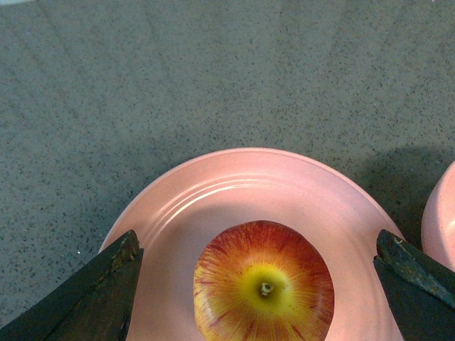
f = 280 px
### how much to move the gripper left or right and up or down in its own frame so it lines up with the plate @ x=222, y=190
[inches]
The gripper should go 0.5in to the left and 1.9in down.

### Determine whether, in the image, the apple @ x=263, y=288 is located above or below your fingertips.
In the image, the apple @ x=263, y=288 is below the fingertips.

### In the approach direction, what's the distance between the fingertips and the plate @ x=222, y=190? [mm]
Around 101mm forward.

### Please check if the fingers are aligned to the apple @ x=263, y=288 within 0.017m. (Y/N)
N.

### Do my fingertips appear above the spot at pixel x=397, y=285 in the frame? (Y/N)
Y.

